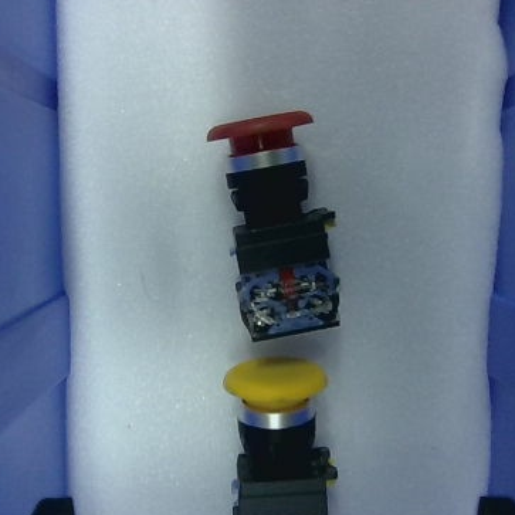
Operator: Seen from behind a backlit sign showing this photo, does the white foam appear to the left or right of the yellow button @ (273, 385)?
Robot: Right.
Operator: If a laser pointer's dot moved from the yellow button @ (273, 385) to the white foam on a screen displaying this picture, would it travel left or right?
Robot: Left.
